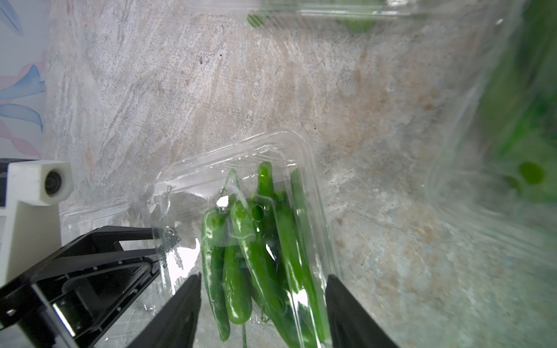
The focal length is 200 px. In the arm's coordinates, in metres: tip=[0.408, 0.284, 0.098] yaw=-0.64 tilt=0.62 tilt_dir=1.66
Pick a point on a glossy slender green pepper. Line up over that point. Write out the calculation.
Glossy slender green pepper: pixel (235, 276)
Spot straight below the gripper: (311, 235)
Offset right in the image ≈ -0.047 m
Offset up in the image ≈ -0.022 m
Image right, in the arm's axes = (cos(yaw), sin(yaw)) = (cos(-0.64), sin(-0.64)) = (0.802, -0.597)
Image up, in the arm's axes = (-sin(yaw), cos(yaw)) = (0.597, 0.802)
Move = offset right * image right + offset up * image up = -0.047 * (0.802, -0.597) + (-0.022) * (0.597, 0.802) = (-0.051, 0.010) m
New position = tip + move = (0.408, 0.284) + (-0.051, 0.010) = (0.357, 0.294) m
Distance to move = sqrt((-0.051)^2 + 0.010^2) = 0.052 m
Already lined up (within 0.02 m)? 0.052 >= 0.02, so no
